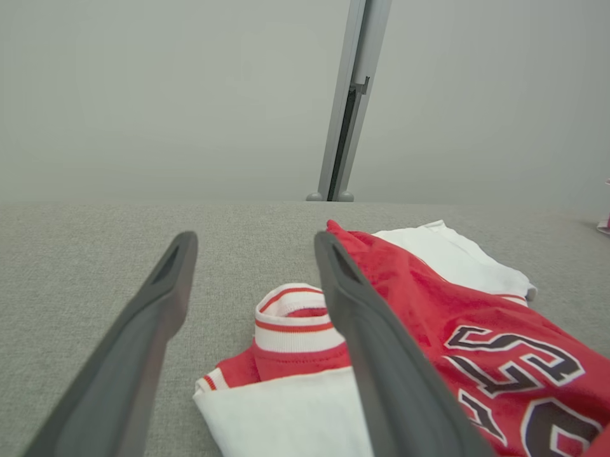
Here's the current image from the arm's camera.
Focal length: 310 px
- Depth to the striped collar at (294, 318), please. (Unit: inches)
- 7.3 in.
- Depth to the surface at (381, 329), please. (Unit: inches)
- 2.8 in.
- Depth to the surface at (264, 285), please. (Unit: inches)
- 10.3 in.
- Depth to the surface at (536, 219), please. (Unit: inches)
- 18.6 in.
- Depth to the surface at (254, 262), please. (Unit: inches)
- 11.3 in.
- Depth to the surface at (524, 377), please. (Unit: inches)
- 7.0 in.
